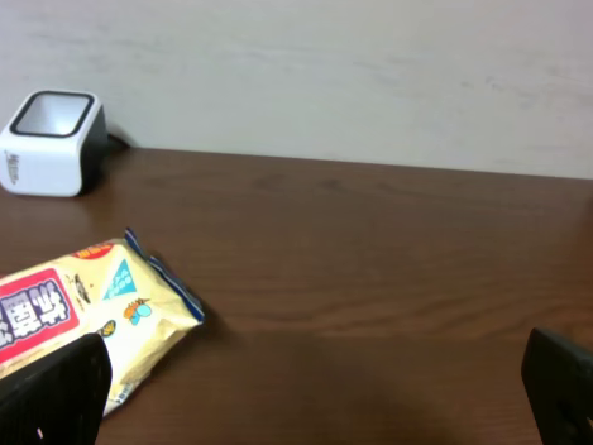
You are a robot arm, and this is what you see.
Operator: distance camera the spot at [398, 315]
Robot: Approximately 0.352 metres.
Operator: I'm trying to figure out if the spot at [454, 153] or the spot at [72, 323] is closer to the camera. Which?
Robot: The closer one is the spot at [72, 323].
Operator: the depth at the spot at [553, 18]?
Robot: Maybe 0.540 metres.
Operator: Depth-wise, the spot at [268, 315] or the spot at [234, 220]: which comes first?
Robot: Closer: the spot at [268, 315]
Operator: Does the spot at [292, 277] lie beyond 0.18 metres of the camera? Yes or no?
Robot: yes
